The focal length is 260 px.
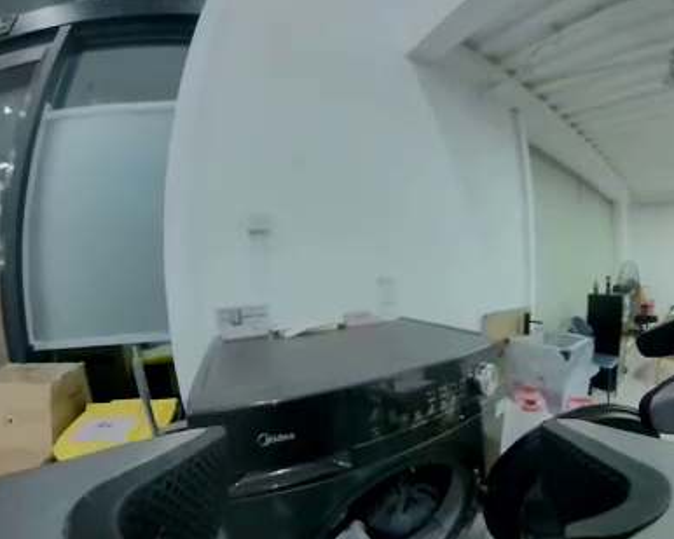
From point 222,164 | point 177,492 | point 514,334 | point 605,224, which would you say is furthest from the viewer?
point 605,224

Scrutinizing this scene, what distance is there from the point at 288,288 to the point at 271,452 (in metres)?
0.87

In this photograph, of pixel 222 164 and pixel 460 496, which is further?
pixel 222 164

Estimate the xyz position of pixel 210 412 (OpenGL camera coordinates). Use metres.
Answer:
(-0.158, -0.167, -0.284)

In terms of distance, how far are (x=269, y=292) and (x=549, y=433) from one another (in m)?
1.11

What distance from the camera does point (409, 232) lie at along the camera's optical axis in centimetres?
138.4

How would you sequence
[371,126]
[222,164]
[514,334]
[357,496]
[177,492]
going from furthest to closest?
1. [514,334]
2. [371,126]
3. [222,164]
4. [357,496]
5. [177,492]

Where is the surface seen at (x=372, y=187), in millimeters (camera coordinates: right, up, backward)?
(173, 417, -1312)

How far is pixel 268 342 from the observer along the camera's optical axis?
24.34 inches

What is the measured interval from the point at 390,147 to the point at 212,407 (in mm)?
1415

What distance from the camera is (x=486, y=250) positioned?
5.337 feet

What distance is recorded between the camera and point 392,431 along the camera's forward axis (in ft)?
1.14

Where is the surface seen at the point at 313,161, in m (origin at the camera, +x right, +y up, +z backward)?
(-0.116, 0.499, -1.205)

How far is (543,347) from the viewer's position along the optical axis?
1.33 metres

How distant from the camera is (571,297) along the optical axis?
93.66 inches

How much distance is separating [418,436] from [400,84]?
5.723 ft

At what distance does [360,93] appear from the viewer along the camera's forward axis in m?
1.30

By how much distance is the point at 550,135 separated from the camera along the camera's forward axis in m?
2.11

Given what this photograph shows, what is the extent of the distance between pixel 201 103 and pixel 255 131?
0.884ft

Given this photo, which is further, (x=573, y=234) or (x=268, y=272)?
(x=573, y=234)

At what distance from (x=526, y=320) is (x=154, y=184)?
256.6 cm

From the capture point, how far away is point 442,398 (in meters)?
0.39

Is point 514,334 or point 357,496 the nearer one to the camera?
point 357,496
